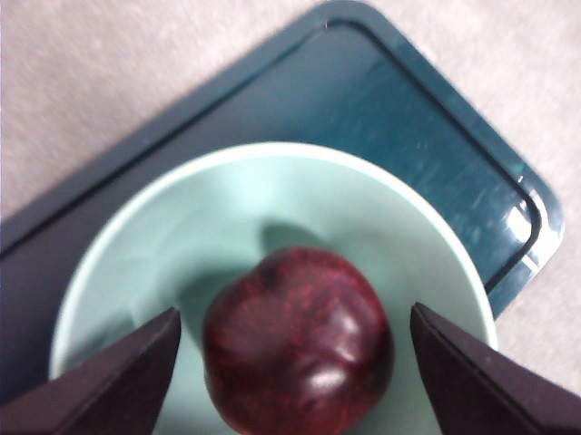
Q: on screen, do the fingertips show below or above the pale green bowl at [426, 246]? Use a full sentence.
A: In the photo, the fingertips are below the pale green bowl at [426, 246].
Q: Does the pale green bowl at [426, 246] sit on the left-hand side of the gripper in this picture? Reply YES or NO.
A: NO
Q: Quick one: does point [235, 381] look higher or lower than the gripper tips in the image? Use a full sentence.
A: Point [235, 381] is lower in the image.
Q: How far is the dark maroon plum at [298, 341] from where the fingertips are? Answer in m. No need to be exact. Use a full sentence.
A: The dark maroon plum at [298, 341] sits 0.01 m from the gripper's fingertips.
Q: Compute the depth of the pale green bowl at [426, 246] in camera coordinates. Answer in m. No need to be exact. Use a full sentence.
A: Along the camera's viewing axis, the pale green bowl at [426, 246] is 0.13 m out.
